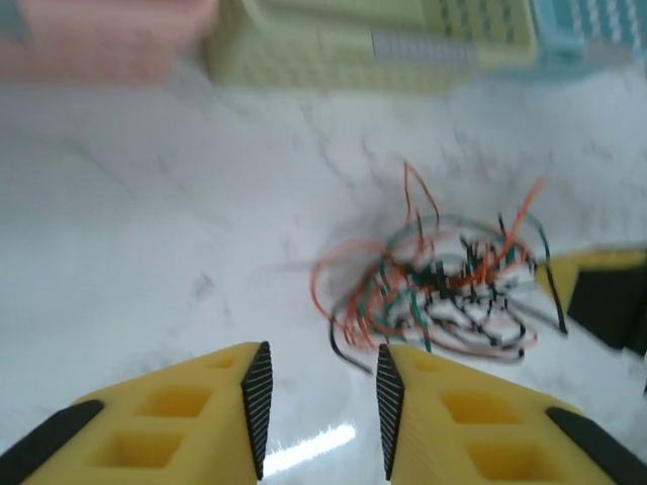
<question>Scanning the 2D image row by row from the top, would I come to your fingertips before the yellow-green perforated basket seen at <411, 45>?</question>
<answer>No.</answer>
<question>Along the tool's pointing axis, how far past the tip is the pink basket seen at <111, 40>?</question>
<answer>4.2 inches in the pointing direction.</answer>
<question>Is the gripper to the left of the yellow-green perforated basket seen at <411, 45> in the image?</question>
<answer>yes</answer>
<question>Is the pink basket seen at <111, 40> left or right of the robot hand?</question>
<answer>Should be left.</answer>
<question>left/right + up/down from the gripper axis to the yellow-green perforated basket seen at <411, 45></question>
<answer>The in-plane displacement from the gripper axis to the yellow-green perforated basket seen at <411, 45> amounts to 1.7 inches right and 2.4 inches up.</answer>
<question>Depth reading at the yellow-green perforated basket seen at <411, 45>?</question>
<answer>The yellow-green perforated basket seen at <411, 45> sits about 8.0 inches away.</answer>
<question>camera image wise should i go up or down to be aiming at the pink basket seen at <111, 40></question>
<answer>Go up to aim at the pink basket seen at <111, 40>.</answer>
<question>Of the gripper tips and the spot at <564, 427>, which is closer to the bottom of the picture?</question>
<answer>The spot at <564, 427> is closer to the bottom edge than the gripper tips.</answer>
